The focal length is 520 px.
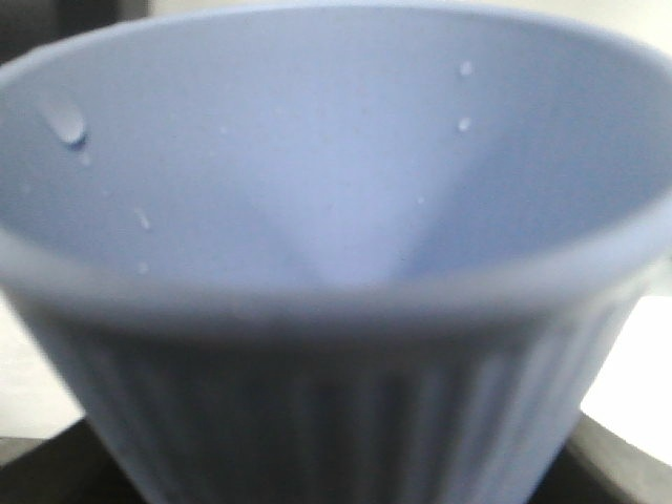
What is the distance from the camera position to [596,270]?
0.077 m

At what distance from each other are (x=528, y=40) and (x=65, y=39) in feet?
0.900

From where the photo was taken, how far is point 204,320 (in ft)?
0.183

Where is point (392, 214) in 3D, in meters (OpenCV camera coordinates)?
(0.017, -0.007, 0.147)

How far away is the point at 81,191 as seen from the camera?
0.337ft

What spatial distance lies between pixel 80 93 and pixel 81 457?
0.067 m

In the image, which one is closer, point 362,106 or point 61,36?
point 362,106

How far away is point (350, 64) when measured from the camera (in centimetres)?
13.3

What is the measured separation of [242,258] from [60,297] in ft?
0.250

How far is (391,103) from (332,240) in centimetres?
4.1

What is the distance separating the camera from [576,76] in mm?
112

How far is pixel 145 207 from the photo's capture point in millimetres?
117

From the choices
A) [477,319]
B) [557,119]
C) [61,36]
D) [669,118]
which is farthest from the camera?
[61,36]

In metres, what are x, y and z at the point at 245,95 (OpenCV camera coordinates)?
(-0.022, -0.036, 0.128)

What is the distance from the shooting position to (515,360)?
6.5 cm

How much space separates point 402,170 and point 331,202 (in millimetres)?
21

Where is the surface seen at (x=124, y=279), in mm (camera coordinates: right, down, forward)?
(-25, 5, 62)

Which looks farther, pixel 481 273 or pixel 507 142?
pixel 507 142

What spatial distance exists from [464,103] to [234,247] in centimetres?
7.0

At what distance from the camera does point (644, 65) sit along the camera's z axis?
0.328 feet

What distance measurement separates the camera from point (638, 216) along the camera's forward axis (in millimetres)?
93

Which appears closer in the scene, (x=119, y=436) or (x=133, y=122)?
(x=119, y=436)

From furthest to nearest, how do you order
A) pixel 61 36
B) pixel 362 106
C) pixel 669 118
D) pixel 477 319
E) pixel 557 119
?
1. pixel 61 36
2. pixel 362 106
3. pixel 557 119
4. pixel 669 118
5. pixel 477 319
